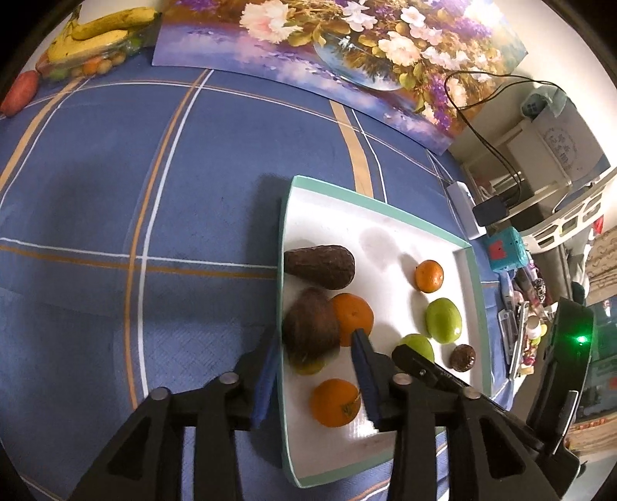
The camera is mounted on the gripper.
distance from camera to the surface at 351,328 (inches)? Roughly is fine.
6
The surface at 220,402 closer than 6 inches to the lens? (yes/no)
Yes
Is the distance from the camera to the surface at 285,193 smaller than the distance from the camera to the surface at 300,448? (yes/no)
No
